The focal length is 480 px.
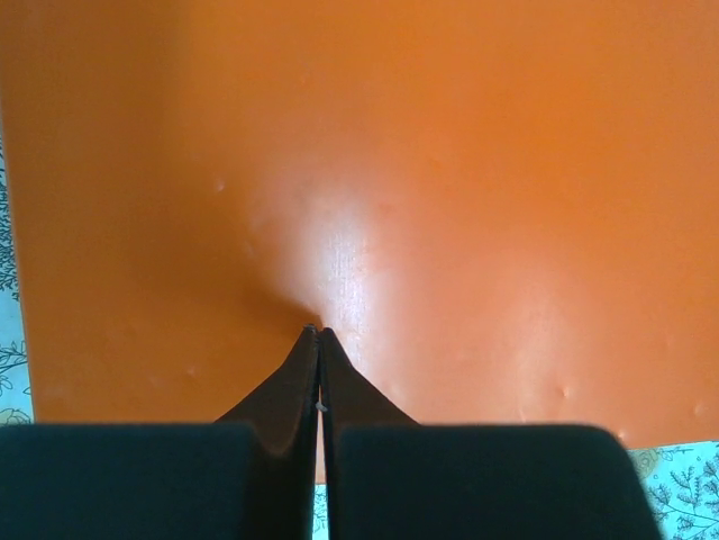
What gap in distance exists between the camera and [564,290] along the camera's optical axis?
0.562 ft

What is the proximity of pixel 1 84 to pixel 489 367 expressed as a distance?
0.168 metres

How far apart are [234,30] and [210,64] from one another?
0.038ft

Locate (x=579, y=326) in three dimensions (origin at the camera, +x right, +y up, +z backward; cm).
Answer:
(7.7, -2.0, -17.5)

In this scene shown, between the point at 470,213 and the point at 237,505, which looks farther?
the point at 470,213

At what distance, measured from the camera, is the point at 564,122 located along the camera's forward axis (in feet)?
0.530

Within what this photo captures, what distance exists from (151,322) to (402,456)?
0.123 m

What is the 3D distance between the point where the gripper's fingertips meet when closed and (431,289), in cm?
3.9

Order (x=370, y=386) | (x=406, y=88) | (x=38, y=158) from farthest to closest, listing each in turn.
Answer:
(x=406, y=88) → (x=38, y=158) → (x=370, y=386)

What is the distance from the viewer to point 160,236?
135 mm

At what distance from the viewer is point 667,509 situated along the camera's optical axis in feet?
1.107

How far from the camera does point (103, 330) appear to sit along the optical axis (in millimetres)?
135

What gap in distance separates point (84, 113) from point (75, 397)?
81mm

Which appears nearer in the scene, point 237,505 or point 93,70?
point 237,505

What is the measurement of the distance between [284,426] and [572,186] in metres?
0.133

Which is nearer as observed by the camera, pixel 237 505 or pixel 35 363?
pixel 237 505

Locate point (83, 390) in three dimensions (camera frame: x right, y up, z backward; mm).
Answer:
(-81, -36, -136)

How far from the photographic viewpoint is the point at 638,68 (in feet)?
0.541

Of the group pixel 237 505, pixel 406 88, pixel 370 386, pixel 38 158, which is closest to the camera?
pixel 237 505

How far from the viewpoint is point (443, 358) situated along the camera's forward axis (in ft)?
0.536

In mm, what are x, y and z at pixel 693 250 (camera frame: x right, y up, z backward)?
(120, 7, -181)

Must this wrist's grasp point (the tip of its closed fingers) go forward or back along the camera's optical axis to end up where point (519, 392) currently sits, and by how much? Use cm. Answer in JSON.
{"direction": "forward", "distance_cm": 2.4}

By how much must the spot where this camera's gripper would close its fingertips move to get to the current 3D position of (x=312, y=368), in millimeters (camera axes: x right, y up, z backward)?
(1, -2, 39)

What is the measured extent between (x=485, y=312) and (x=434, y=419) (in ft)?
0.133

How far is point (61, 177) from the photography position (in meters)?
0.126

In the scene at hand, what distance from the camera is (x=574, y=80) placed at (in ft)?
0.526

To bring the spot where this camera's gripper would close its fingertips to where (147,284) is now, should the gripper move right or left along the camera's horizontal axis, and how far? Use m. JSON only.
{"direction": "left", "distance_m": 0.050}
